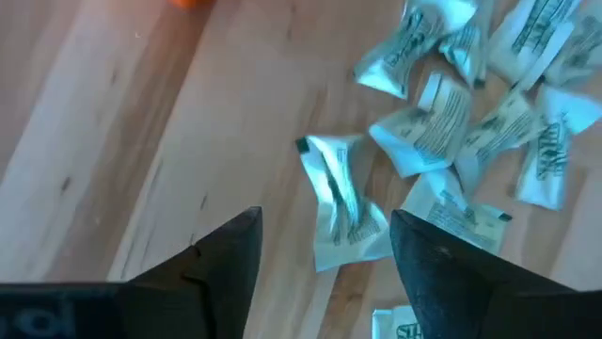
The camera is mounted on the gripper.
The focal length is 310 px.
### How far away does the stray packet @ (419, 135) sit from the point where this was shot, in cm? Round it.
around 13cm

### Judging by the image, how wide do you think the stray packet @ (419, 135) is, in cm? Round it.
around 3cm

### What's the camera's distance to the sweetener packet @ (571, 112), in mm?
around 153mm

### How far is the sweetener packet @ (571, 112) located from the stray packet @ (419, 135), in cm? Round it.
around 9cm

